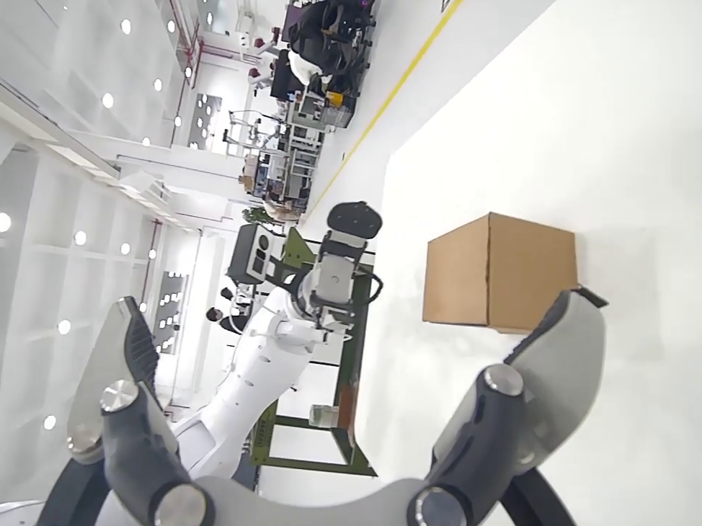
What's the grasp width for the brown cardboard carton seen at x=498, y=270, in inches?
Roughly 3.2 inches.

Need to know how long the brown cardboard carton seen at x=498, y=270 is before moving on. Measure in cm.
Roughly 11.6 centimetres.

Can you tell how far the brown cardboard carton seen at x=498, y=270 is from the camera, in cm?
Roughly 23.9 centimetres.

